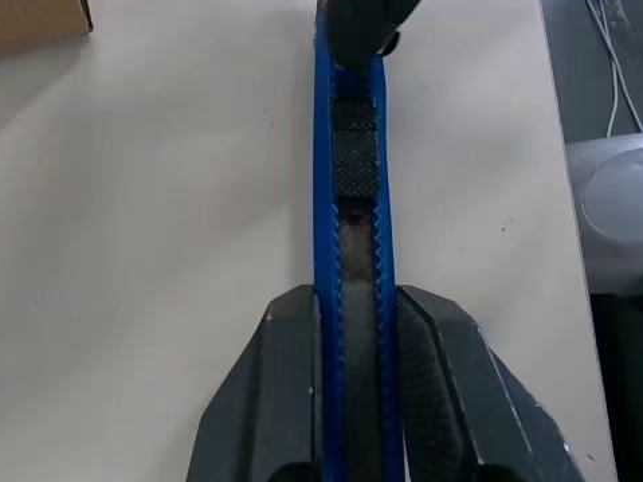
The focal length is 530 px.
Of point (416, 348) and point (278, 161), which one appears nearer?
point (416, 348)

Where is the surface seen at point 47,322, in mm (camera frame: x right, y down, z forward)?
(-50, 15, 96)

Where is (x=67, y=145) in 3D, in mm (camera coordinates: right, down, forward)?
(-52, -20, 109)

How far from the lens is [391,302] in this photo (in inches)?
3.85

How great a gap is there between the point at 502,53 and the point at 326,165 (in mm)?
56

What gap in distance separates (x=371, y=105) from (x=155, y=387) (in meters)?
0.073

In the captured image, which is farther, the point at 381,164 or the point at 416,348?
the point at 381,164

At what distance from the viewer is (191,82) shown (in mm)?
117

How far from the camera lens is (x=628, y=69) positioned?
1.029 metres

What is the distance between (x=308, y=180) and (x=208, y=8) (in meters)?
0.051

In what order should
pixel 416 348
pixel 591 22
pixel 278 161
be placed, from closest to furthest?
pixel 416 348 → pixel 278 161 → pixel 591 22

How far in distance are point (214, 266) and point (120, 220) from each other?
0.070 ft

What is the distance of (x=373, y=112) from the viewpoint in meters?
0.117

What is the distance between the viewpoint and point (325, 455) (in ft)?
0.282

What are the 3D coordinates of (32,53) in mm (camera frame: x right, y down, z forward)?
(-62, -41, 115)

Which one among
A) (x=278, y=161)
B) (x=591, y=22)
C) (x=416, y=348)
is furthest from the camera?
(x=591, y=22)

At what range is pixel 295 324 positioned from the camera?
7.5 cm

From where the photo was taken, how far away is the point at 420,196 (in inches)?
4.34

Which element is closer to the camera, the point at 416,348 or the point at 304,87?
the point at 416,348

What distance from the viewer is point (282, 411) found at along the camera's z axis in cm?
6.3

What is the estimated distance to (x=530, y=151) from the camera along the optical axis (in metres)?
0.121

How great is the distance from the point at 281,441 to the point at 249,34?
0.095 meters

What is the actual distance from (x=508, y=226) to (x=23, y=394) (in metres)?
0.099
